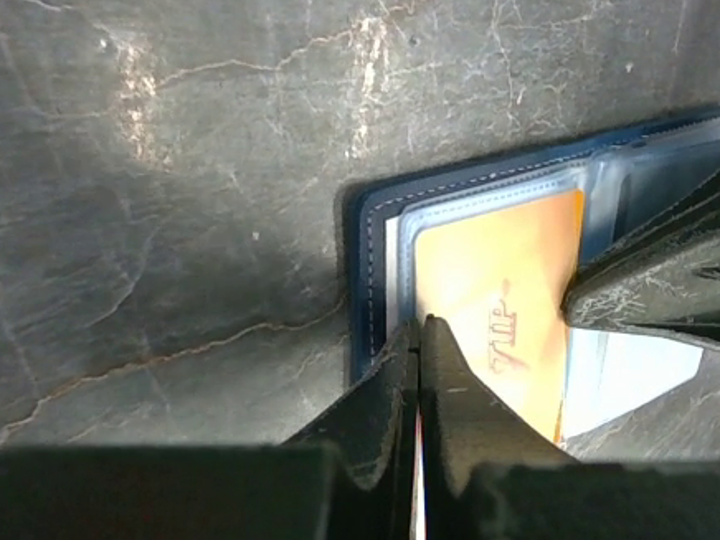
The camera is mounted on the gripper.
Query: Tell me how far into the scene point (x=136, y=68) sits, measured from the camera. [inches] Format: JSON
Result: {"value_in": 4.0}
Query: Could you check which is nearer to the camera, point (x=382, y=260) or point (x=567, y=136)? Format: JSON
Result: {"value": "point (x=382, y=260)"}
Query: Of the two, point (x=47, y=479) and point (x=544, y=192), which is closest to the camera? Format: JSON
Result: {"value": "point (x=47, y=479)"}
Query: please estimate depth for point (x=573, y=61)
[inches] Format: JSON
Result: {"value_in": 6.2}
